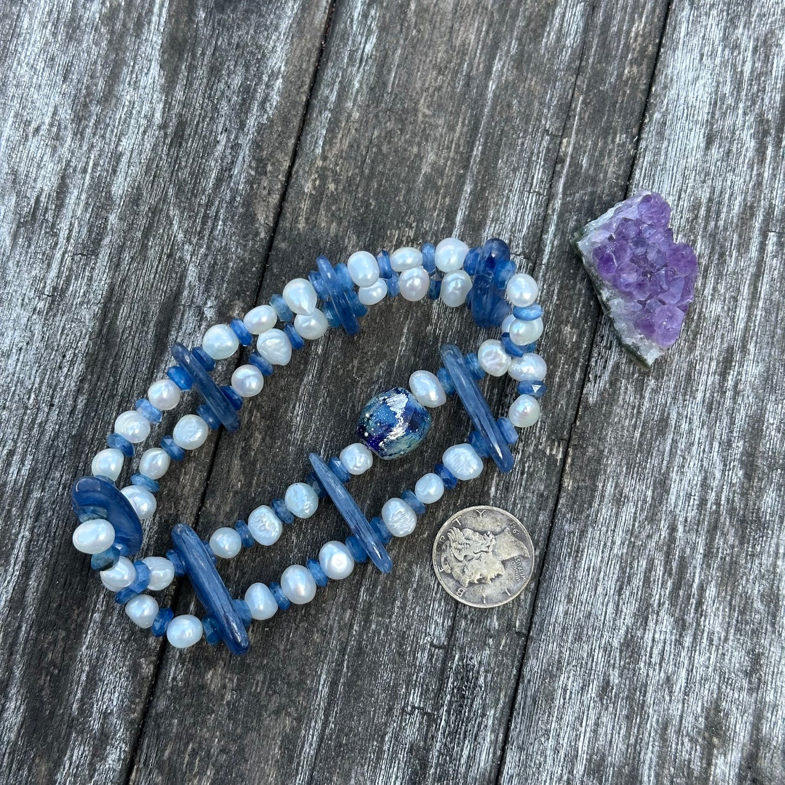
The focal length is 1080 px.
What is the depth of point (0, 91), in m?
0.20
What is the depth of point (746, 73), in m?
0.20
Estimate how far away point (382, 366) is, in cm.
19.4
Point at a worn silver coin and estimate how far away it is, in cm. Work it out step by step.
Position in the image: (483, 557)
Opposite edges: (446, 521), (520, 592)
Apparent size = sqrt((520 - 446)^2 + (592 - 521)^2) = 103 px
Actual size ≈ 1.8 cm
Distance from the camera = focal length * actual size / apparent size = 1080 * 1.8 / 103 = 18.9 cm
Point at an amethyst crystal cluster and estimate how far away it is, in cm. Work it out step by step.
Position in the image: (640, 272)
Opposite edges: (624, 202), (657, 357)
Apparent size = sqrt((657 - 624)^2 + (357 - 202)^2) = 158 px
Actual size ≈ 2.8 cm
Distance from the camera = focal length * actual size / apparent size = 1080 * 2.8 / 158 = 19.1 cm
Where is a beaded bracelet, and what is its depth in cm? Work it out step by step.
Position in the image: (326, 477)
Opposite edges: (103, 579), (531, 277)
Apparent size = sqrt((531 - 103)^2 + (579 - 277)^2) = 524 px
Actual size ≈ 8.9 cm
Distance from the camera = focal length * actual size / apparent size = 1080 * 8.9 / 524 = 18.3 cm
